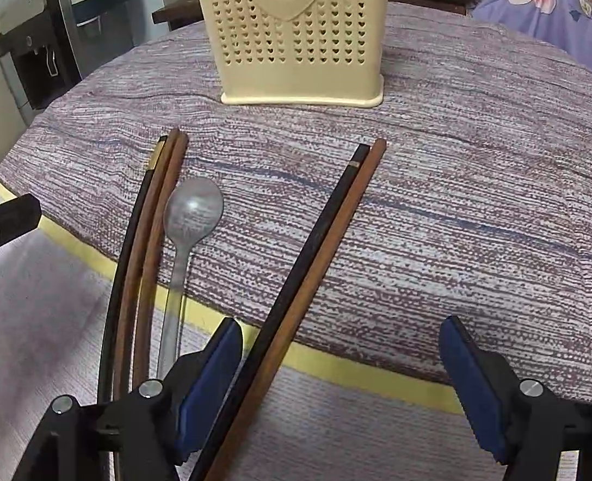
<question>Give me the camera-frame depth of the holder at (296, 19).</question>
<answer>7.5 in.</answer>
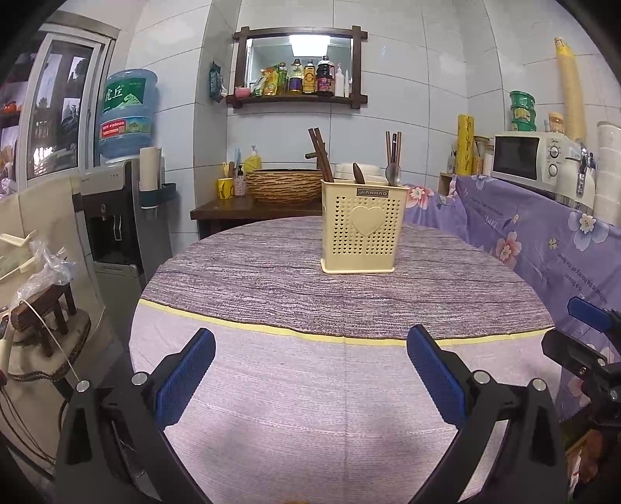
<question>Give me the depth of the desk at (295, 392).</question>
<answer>7.5 in.</answer>
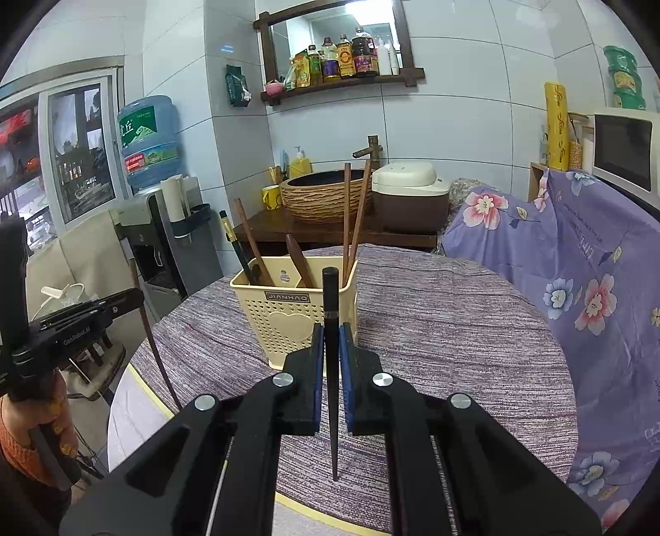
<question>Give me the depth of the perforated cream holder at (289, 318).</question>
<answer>11.2 in.</answer>
